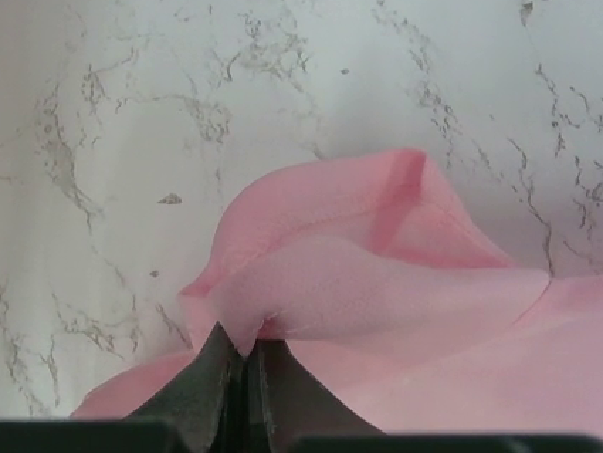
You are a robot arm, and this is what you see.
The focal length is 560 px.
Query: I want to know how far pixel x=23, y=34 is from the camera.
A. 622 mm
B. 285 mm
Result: B
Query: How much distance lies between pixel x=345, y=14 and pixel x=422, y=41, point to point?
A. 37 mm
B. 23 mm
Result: A
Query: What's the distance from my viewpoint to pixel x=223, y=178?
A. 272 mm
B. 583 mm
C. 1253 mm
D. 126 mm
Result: A
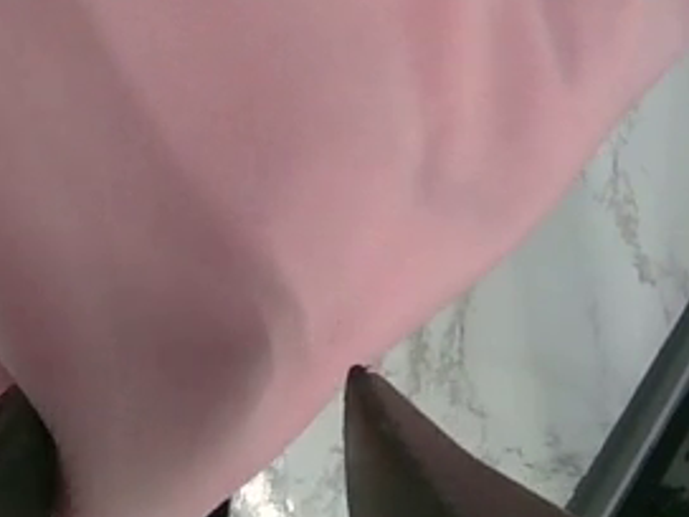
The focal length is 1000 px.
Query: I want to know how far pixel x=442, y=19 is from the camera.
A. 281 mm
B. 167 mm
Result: B
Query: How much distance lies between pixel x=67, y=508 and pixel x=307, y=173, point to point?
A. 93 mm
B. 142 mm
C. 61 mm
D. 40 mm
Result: C
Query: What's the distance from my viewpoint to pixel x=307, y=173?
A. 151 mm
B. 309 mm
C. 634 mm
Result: A
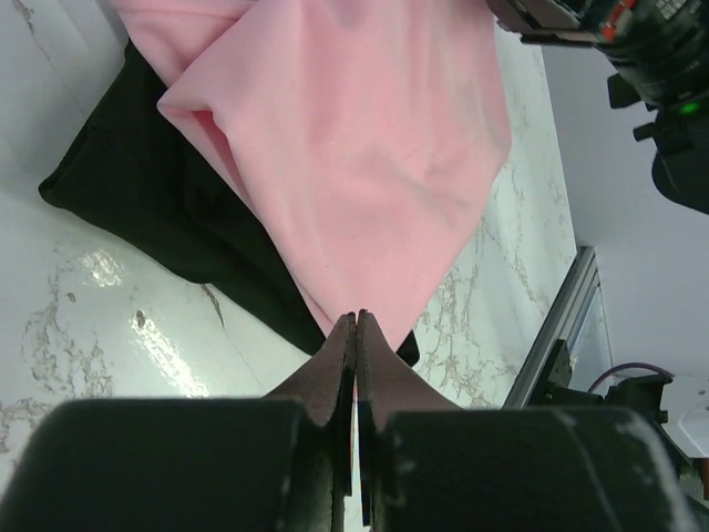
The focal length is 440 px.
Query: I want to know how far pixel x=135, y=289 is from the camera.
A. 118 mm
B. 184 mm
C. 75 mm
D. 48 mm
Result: B
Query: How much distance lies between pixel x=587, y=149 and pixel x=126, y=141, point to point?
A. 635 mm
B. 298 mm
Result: A
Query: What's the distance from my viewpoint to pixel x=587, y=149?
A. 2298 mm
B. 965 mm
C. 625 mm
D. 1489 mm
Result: C
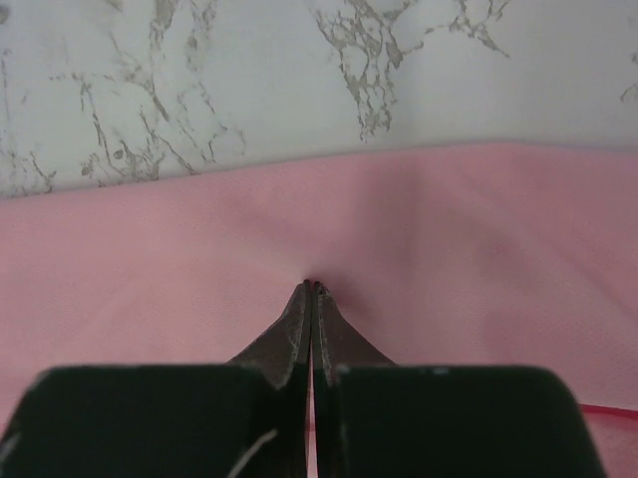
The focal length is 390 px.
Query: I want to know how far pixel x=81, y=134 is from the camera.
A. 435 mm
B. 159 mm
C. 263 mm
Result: B
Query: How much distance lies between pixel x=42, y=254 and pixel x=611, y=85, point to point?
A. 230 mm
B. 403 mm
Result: A
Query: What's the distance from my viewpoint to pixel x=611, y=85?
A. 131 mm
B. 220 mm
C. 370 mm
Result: A
